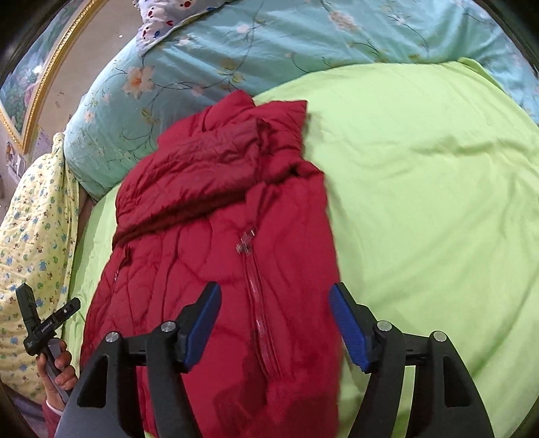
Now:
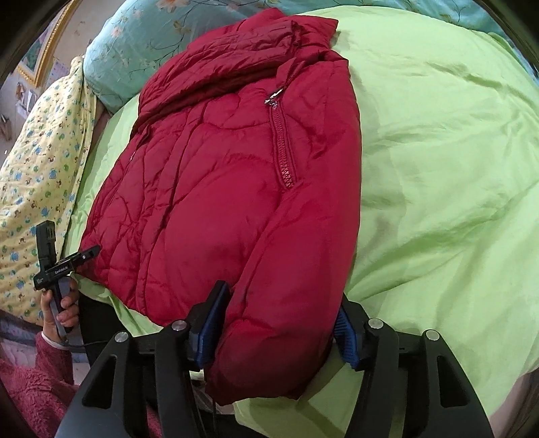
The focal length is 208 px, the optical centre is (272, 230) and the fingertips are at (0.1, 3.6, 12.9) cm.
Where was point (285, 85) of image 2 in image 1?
[256, 226]
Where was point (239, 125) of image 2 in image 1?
[214, 277]
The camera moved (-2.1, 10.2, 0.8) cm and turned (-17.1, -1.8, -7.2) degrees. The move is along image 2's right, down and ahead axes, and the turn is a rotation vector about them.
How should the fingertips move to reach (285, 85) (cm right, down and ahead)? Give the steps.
Same point in image 1: (256, 226)
Lens distortion: too large to triangulate
Depth by eye ≈ 20.7 cm
Right of the camera ≈ 1.5 cm
Down from the camera ≈ -17.6 cm
Offset = (right, down, depth) − fingertips = (1.5, -17.6, 20.7) − (0.1, 3.6, 12.9) = (1.4, -21.2, 7.8) cm
Would closing now pinch that exact spot? no
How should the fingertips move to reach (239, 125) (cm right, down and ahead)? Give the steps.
Same point in image 1: (214, 277)
Lens distortion: too large to triangulate
Depth by eye ≈ 21.9 cm
Right of the camera ≈ -4.0 cm
Down from the camera ≈ -12.3 cm
Offset = (right, down, depth) − fingertips = (-4.0, -12.3, 21.9) − (0.1, 3.6, 12.9) = (-4.1, -15.9, 9.0) cm
Would closing now pinch that exact spot? no
